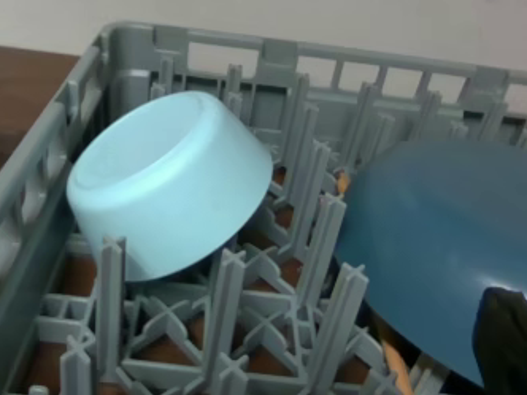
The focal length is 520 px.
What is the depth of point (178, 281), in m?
0.30
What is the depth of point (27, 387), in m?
0.25
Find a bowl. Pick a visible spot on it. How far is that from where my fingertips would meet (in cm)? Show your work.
Where the fingertips would meet: at (211, 333), depth ≈ 9.5 cm
Bowl: at (170, 178), depth ≈ 24.0 cm
Forward = object depth − fingertip depth = 24.0 − 9.5 = 14.5 cm
Right of the fingertips ≈ -1.9 cm
Down from the fingertips ≈ -1.9 cm
Total distance = √(forward² + right² + down²) = √(14.5² + (-1.9)² + (-1.9)²) = 14.7 cm
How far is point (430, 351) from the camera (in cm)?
22.4
